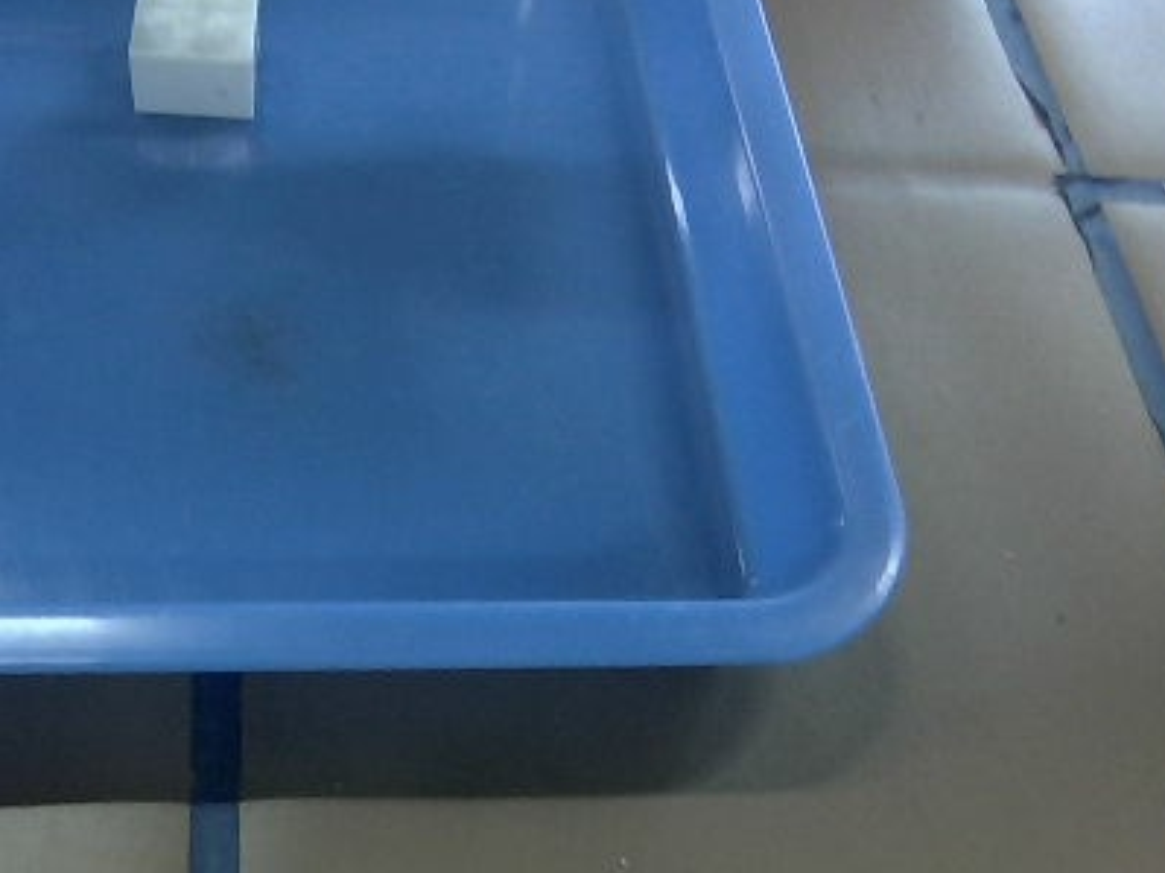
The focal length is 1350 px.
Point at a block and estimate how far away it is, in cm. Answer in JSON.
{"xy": [197, 24], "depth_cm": 35.4}
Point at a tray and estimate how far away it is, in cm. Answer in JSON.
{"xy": [448, 363], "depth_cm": 33.2}
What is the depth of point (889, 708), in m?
0.297
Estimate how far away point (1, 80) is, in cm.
36.8
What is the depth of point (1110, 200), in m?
0.382
